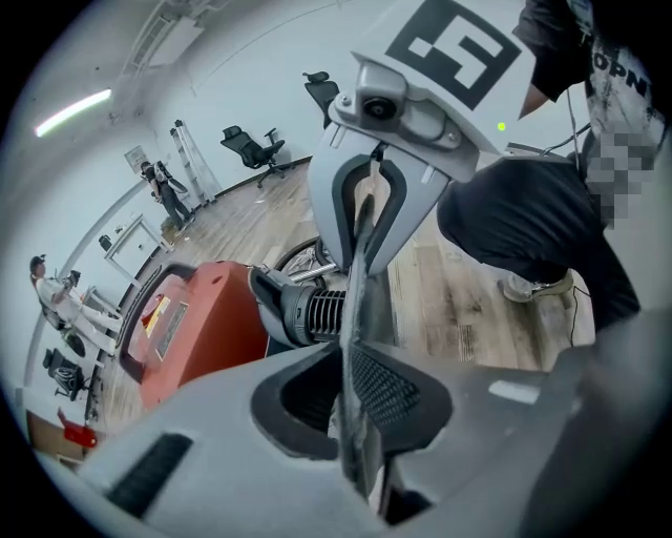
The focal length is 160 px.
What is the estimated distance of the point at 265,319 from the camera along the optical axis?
139 millimetres

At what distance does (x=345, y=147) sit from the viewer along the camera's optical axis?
0.293 feet

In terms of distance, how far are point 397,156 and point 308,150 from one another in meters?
2.902

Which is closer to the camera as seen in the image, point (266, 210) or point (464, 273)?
point (464, 273)

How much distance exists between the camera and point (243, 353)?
0.374 feet

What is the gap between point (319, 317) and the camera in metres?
0.137

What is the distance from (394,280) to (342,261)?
20.45 inches

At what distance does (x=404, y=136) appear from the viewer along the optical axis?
0.257ft

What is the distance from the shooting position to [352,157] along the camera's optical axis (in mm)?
91

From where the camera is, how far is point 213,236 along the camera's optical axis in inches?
59.89

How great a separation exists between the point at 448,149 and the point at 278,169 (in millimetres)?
2882

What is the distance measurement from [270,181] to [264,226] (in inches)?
61.35

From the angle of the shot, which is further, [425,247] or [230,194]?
[230,194]

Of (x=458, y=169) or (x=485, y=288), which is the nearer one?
(x=458, y=169)

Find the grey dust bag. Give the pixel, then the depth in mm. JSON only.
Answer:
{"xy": [357, 269], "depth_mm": 125}

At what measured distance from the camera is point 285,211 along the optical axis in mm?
1299

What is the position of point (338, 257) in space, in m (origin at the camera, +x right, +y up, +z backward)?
(-0.001, 0.006, -0.126)

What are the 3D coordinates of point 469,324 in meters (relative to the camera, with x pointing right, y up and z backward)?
(0.419, -0.187, -0.406)
